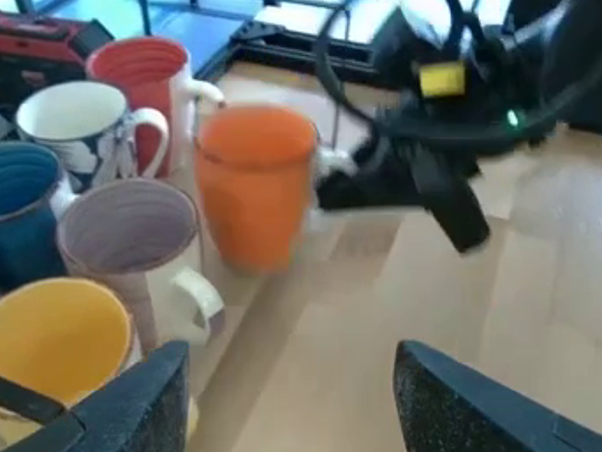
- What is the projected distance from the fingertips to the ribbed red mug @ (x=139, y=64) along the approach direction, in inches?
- 17.0 in.
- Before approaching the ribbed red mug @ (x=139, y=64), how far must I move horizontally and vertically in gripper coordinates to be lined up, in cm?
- Left: 9.7 cm; up: 4.9 cm.
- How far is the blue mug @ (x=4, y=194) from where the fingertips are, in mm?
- 351 mm.
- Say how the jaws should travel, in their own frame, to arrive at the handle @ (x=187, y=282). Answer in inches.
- Left: 1.6 in; down: 2.8 in; forward: 8.5 in.
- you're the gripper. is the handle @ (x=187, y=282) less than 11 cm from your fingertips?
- No.
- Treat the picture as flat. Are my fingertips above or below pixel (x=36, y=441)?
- Above.
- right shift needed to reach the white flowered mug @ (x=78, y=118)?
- No.
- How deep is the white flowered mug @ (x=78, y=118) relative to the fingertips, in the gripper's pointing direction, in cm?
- 35.4 cm.
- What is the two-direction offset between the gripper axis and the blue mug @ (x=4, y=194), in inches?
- Left: 7.0 in; down: 1.4 in.
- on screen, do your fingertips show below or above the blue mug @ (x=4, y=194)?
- Below.
